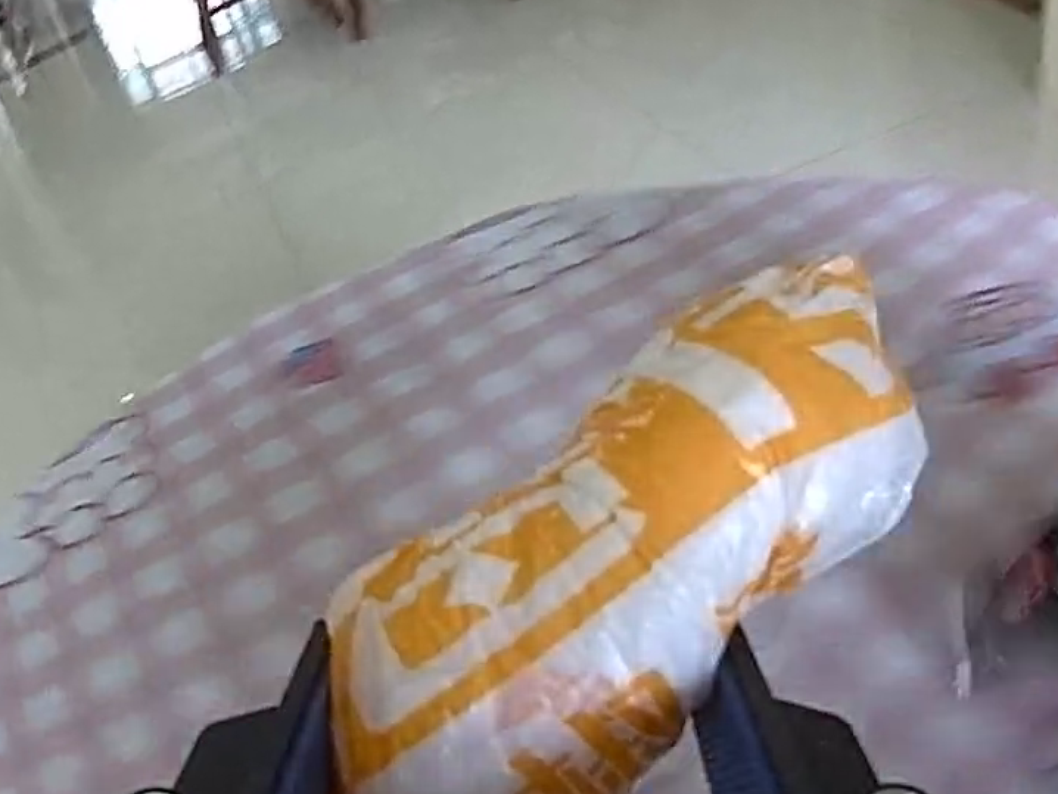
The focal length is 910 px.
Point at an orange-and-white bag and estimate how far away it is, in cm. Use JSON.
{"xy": [523, 653], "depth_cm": 10.0}
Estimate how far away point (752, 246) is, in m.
0.306
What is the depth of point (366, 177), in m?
1.875
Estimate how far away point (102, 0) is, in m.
3.944
